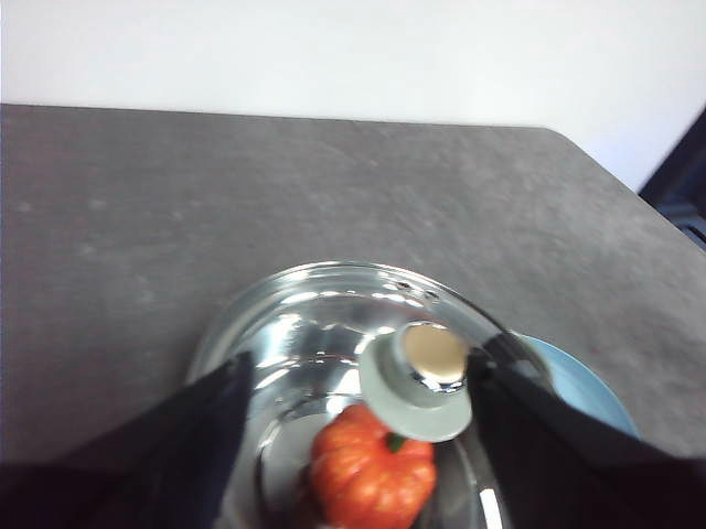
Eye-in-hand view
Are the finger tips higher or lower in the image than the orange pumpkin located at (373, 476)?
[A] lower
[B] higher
B
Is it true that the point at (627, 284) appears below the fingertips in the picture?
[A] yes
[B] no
B
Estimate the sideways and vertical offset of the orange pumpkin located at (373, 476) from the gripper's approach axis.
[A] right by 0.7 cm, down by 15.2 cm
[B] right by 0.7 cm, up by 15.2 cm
A
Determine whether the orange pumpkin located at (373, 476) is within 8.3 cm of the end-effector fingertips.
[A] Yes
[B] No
B
